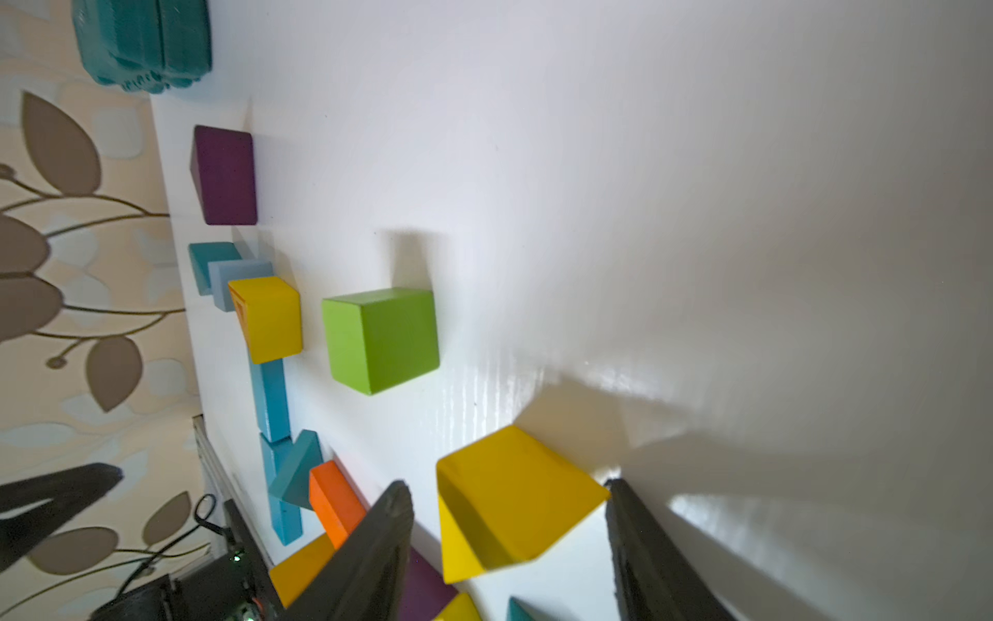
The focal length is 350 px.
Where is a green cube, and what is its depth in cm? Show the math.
Location: (380, 328)
Edge pixels: (328, 349), (436, 333)
Size in the image = √((436 − 328)² + (349 − 333)²) = 109 px
Real size ≈ 3.9 cm
Distance from the camera = focal length × real size / size in the image = 350 × 3.9 / 109 = 12.5 cm
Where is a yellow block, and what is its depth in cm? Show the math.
Location: (267, 300)
Edge pixels: (260, 278), (282, 357)
Size in the image = √((282 − 260)² + (357 − 278)²) = 82 px
Real size ≈ 4.8 cm
Distance from the camera = focal length × real size / size in the image = 350 × 4.8 / 82 = 20.5 cm
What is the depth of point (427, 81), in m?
0.111
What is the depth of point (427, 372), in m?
0.132
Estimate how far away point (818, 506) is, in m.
0.069
